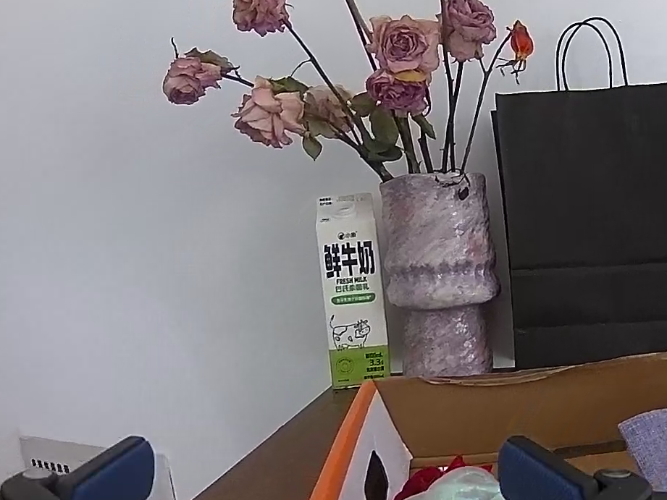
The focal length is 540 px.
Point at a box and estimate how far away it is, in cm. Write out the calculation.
Position in the image: (345, 220)
Endpoints: (323, 293), (381, 287)
Span in the image = sqrt((381 - 323)^2 + (293 - 287)^2) = 58 px
Actual span: about 6.9 cm
Distance from the camera = focal length * actual span / span in the image = 540 * 6.9 / 58 = 64.2 cm
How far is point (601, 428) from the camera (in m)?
0.358
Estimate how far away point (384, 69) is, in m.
0.488
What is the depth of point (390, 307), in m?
0.648
